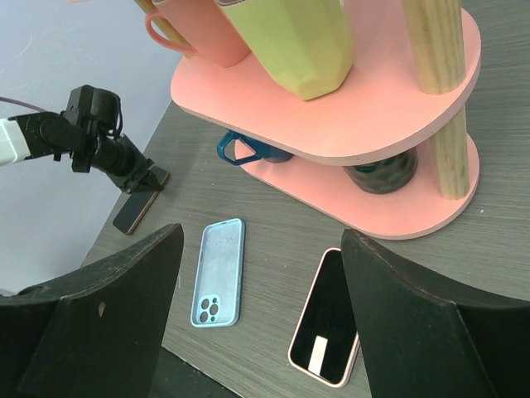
the phone at (219, 269) max extent: 16.5 centimeters.
the phone at (219, 269) depth estimate: 50.5 centimeters.
